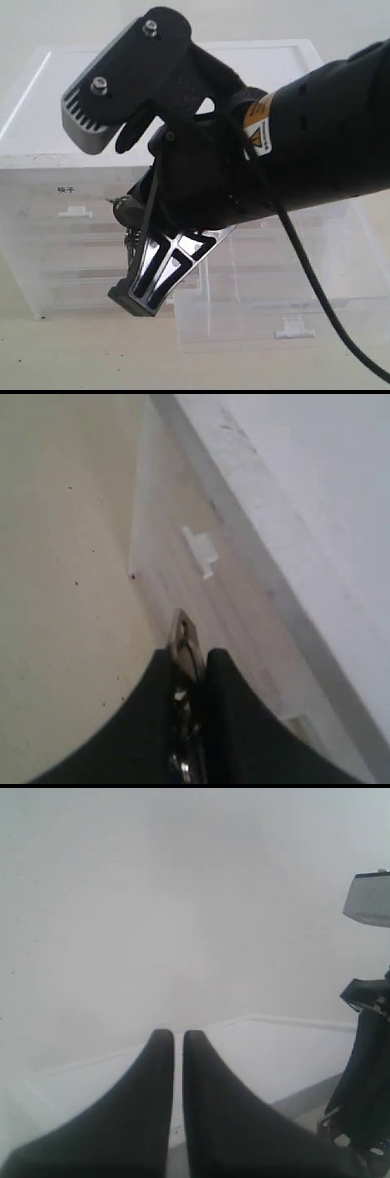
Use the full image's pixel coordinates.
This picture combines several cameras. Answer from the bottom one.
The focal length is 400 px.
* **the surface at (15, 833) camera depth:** 0.567 meters
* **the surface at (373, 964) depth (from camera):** 0.977 meters
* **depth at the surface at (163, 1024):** 0.716 meters
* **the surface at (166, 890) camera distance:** 0.688 meters
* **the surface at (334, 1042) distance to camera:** 0.468 meters
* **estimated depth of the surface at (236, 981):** 0.779 meters
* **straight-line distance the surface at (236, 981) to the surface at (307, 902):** 0.237 meters
